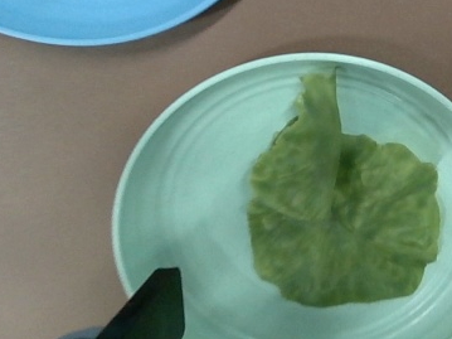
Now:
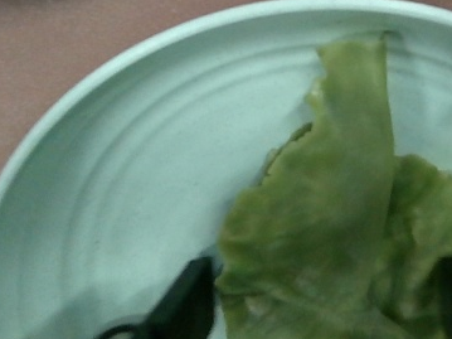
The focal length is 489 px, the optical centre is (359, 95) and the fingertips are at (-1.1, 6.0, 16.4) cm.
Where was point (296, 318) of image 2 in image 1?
[292, 229]
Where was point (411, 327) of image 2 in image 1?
[359, 234]
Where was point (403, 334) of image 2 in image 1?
[355, 238]
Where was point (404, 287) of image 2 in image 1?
[356, 211]
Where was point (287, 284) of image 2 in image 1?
[286, 204]
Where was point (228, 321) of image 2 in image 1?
[252, 234]
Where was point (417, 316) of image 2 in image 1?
[363, 228]
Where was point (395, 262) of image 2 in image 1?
[352, 197]
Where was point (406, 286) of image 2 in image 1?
[357, 210]
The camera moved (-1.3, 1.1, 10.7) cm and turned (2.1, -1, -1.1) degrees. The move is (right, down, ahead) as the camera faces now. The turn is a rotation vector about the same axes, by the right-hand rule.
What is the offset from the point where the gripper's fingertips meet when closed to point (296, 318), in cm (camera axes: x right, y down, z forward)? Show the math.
Same point in image 1: (292, 229)
Lens distortion: small
With the camera's turn undone = (292, 229) rotated by (-2.1, 1, 1.1) degrees = (297, 247)
Parallax in y = 247 - 318 = -71 px
Pixels from centre = 247 - 95 = 152 px
Depth = (focal length · move down - pixels from centre · move ahead) / parallax = (489 · 1.1 - 152 · 10.7) / (-71) = (537.9 - 1626.4) / (-71) = -1088.5 / (-71) = 15.3 cm
Right of the camera = (x - centre x) · depth / focal length = (296 - 359) · 15.3 / 489 = -2.0 cm
Down from the camera = (y - centre y) · depth / focal length = (318 - 95) · 15.3 / 489 = 7.0 cm
From the fingertips = (right, down, depth) - fingertips = (-2.0, 7.0, 15.3) - (-1.1, 6.0, 16.4) = (-0.9, 1.0, -1.1) cm
Between the fingers? yes
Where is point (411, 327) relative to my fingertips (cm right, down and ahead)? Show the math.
Same point in image 1: (359, 234)
Lens distortion: small
With the camera's turn undone = (359, 234) rotated by (-2.1, 1, 1.1) degrees = (365, 254)
Parallax in y = 254 - 327 = -73 px
Pixels from centre = 254 - 95 = 159 px
Depth = (focal length · move down - pixels from centre · move ahead) / parallax = (489 · 1.1 - 159 · 10.7) / (-73) = (537.9 - 1701.3) / (-73) = -1163.4 / (-73) = 15.9 cm
Right of the camera = (x - centre x) · depth / focal length = (411 - 359) · 15.9 / 489 = 1.7 cm
Down from the camera = (y - centre y) · depth / focal length = (327 - 95) · 15.9 / 489 = 7.5 cm
From the fingertips = (right, down, depth) - fingertips = (1.7, 7.5, 15.9) - (-1.1, 6.0, 16.4) = (2.8, 1.5, -0.5) cm
Between the fingers? maybe
